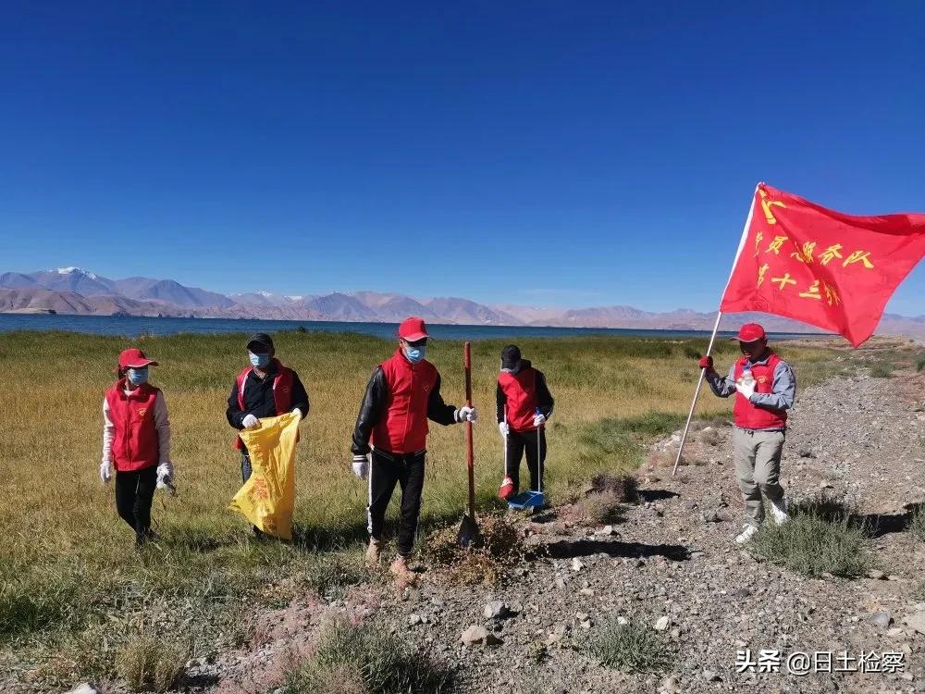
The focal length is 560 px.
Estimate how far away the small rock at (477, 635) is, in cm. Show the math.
Opposite edges: (461, 641), (498, 638)
Real span ≈ 26.4 cm
Apparent span = √((498 - 461)² + (641 - 638)²) = 37 px
Depth = focal length · real span / apparent span = 560 · 26.4 / 37 = 399.6 cm
